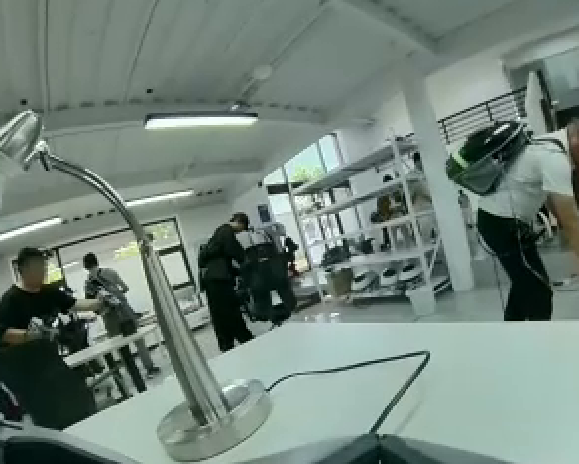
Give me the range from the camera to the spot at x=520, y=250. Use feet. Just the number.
3.6
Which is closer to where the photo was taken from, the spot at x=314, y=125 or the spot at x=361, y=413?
spot at x=361, y=413
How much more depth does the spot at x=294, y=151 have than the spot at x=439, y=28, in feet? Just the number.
7.9
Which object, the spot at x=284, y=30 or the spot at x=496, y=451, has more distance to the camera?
spot at x=284, y=30
